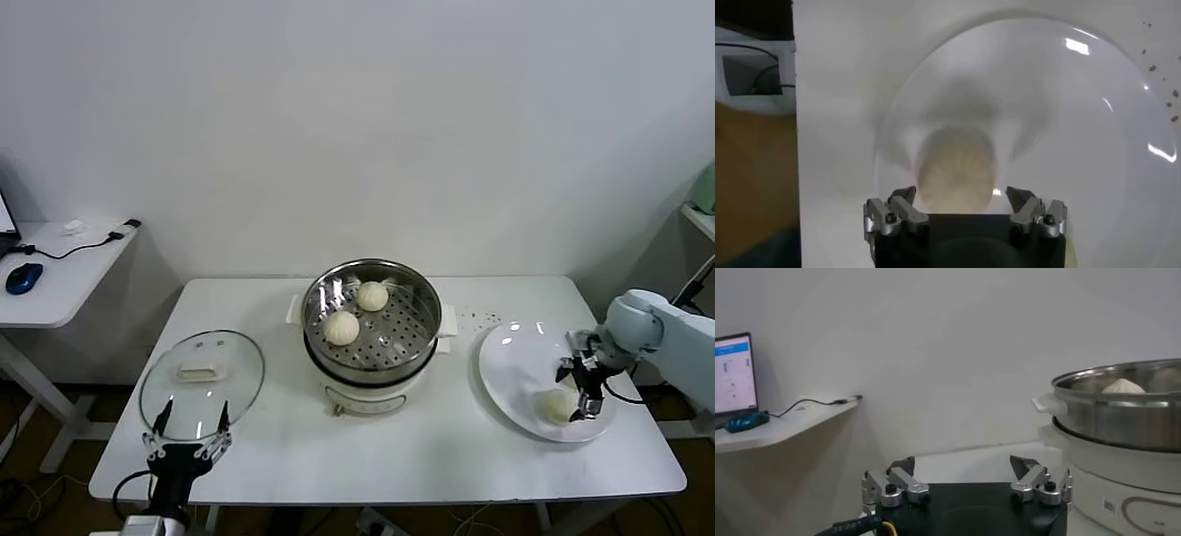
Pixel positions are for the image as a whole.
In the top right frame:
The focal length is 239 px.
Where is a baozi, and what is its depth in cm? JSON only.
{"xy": [955, 168], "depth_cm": 25.6}
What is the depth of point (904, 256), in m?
0.127
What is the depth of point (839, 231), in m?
0.260
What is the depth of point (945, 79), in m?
0.249
